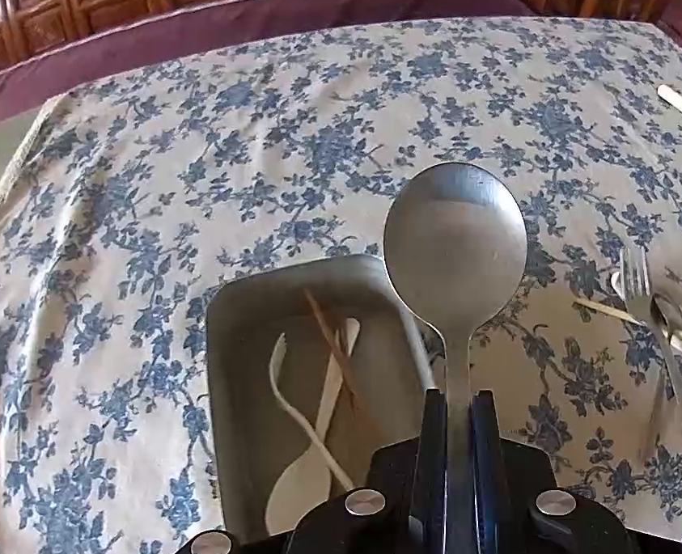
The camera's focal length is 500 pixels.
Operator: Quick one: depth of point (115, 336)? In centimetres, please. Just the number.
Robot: 36.0
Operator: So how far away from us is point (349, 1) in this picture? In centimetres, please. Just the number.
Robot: 98.3
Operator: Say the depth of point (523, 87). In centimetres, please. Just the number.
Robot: 51.1
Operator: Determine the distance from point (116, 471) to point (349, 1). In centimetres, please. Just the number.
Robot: 101.5
